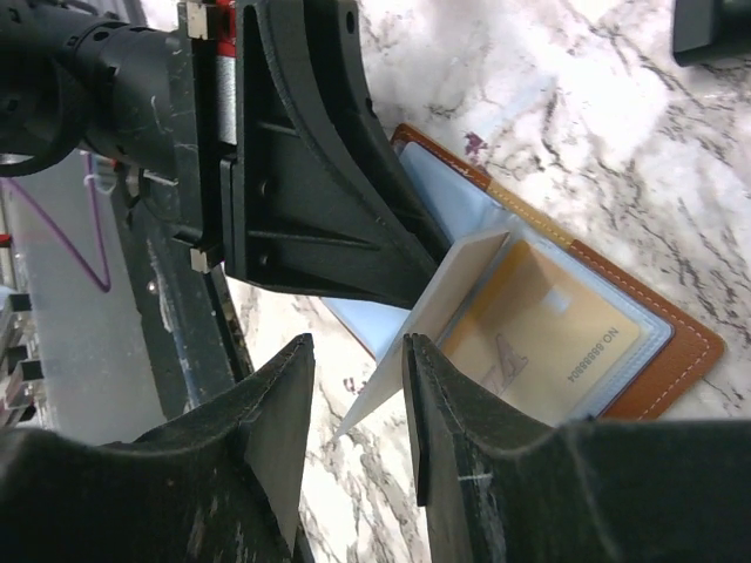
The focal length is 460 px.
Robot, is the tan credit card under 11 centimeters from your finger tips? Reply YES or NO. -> YES
